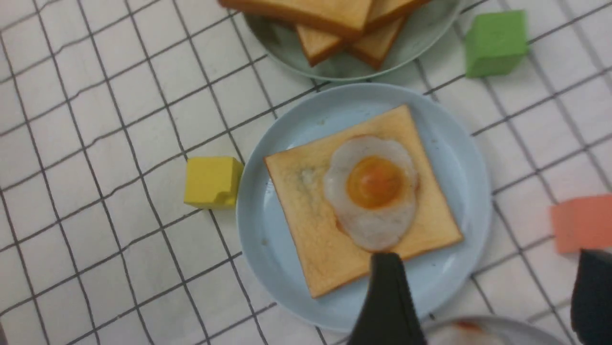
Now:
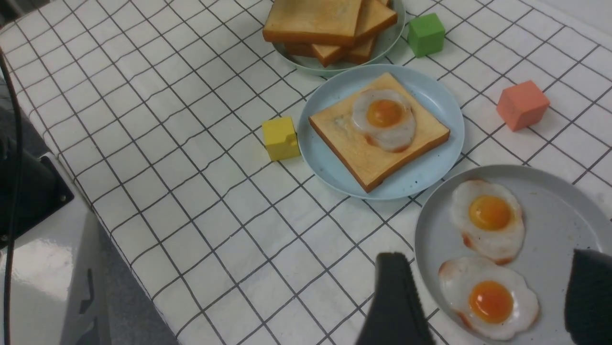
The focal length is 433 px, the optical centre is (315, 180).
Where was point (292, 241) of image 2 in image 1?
[197, 343]
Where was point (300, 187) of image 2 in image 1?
[229, 261]
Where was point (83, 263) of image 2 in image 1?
out of view
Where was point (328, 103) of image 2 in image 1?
[303, 130]
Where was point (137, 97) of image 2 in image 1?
[45, 48]
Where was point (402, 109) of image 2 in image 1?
[403, 183]
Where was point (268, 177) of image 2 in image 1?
[189, 233]
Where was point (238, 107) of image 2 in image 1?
[177, 100]
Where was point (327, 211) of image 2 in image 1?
[254, 310]
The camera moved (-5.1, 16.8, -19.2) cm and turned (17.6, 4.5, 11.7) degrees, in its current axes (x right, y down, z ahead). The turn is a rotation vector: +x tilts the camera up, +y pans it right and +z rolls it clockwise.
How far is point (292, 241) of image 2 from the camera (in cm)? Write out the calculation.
Match in image 1: (197, 343)
Lens distortion: small
Without the rotation = (197, 343) rotated by (-17.6, -4.5, -11.7) degrees = (191, 559)
Shift in y = 559 - 241 = 318 px
Pixels from centre = 559 - 180 = 379 px
Depth = (focal length * move down - pixels from centre * move ahead) / shift = (433 * 16.8 - 379 * (-19.2)) / 318 = (7274.4 - (-7276.8)) / 318 = 14551.2 / 318 = 45.8 cm
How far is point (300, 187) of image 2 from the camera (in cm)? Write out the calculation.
Match in image 1: (229, 261)
Lens distortion: small
Without the rotation = (229, 261) rotated by (-17.6, -4.5, -11.7) degrees = (216, 437)
Shift in y = 437 - 187 = 250 px
Pixels from centre = 437 - 180 = 257 px
Depth = (focal length * move down - pixels from centre * move ahead) / shift = (433 * 16.8 - 257 * (-19.2)) / 250 = (7274.4 - (-4934.4)) / 250 = 12208.8 / 250 = 48.8 cm
